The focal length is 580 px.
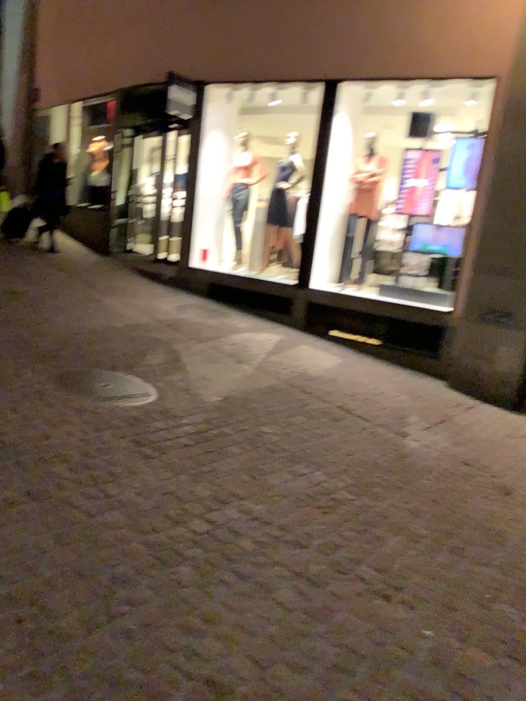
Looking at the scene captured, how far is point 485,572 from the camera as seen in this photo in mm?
2754

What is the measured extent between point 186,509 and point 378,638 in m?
0.97

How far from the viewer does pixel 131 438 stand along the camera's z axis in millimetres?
3217

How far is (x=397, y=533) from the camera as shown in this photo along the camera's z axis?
114 inches

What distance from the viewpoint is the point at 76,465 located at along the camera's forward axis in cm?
273

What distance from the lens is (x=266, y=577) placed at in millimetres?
2242

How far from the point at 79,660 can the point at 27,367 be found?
8.56ft

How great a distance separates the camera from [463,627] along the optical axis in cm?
226

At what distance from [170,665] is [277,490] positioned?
55.3 inches

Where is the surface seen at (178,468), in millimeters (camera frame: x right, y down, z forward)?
(-435, 651, 3004)

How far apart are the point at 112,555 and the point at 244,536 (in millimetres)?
601

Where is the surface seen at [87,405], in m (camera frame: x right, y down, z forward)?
(-1.06, 0.38, 3.51)

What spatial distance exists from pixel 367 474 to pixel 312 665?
71.7 inches

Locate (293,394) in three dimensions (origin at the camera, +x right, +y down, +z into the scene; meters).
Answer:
(0.26, 0.43, 4.87)

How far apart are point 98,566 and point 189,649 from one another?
0.47 meters

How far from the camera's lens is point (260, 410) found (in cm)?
426

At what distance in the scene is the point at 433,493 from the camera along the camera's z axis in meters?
3.55

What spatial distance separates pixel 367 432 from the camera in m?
4.39
